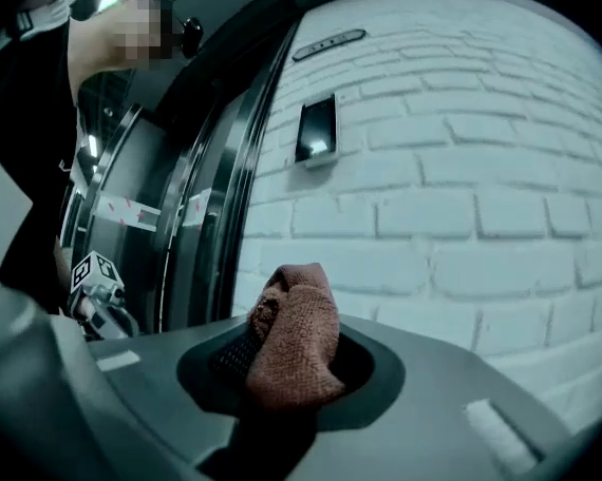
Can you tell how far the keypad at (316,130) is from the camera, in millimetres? 227 millimetres
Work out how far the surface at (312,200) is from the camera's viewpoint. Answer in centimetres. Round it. 24 centimetres
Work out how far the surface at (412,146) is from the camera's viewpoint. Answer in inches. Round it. 7 inches
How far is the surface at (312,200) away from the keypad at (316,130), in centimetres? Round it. 12 centimetres
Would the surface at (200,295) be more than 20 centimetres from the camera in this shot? yep
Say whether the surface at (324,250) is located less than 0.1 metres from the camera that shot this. nope
